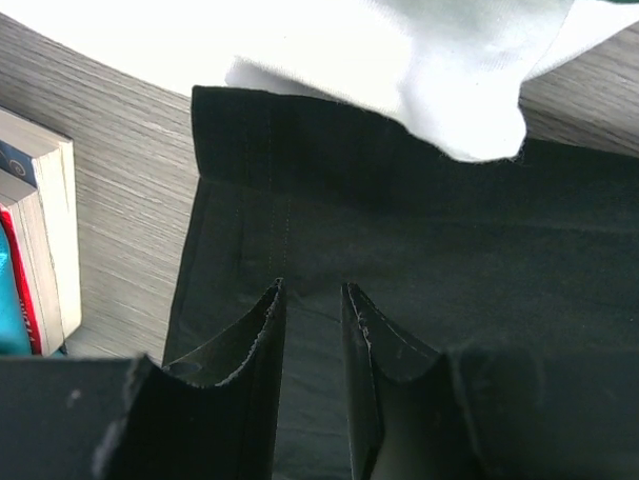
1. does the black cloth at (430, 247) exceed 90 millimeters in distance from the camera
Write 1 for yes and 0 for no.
1
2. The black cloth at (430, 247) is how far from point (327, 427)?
About 158 millimeters.
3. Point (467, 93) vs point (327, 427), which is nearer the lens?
Point (467, 93).
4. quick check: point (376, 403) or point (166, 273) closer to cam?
Point (376, 403).
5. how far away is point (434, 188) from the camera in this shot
About 144 millimeters.
